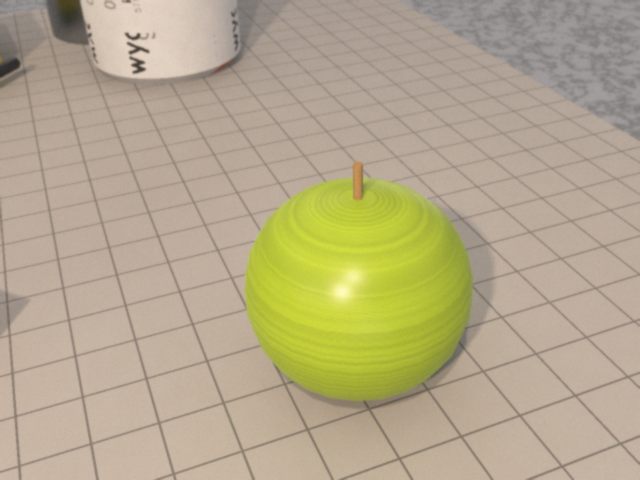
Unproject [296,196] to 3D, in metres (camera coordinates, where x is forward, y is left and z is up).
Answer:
(0.203, 0.007, 0.012)

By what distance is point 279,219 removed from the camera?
0.643 feet

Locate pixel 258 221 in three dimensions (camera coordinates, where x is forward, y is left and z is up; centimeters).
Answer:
(29.4, 2.5, 0.7)

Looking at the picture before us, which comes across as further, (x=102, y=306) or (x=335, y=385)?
(x=102, y=306)

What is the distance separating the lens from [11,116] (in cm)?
38.4

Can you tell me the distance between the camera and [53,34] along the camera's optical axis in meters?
0.489

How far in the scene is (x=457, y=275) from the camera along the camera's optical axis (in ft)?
0.621

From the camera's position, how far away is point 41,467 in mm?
197

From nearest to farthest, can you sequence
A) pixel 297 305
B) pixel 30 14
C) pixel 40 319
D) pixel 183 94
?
pixel 297 305, pixel 40 319, pixel 183 94, pixel 30 14

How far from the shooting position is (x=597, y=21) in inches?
112.08

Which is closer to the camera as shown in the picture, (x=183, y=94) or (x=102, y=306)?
(x=102, y=306)

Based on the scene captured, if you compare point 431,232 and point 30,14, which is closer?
point 431,232

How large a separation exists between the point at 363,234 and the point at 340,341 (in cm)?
2.7

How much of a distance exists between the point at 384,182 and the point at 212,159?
154mm

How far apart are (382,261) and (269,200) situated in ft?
0.443

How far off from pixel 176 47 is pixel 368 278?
264 mm

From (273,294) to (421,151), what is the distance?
173 millimetres

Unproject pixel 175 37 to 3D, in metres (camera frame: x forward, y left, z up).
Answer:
(0.395, 0.078, 0.110)

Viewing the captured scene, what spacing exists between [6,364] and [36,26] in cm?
34.8

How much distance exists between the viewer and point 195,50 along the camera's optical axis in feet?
1.326

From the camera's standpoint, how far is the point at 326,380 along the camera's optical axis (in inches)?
7.42

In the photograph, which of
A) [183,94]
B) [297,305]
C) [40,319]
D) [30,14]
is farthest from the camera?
[30,14]

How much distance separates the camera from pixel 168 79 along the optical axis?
0.409 meters
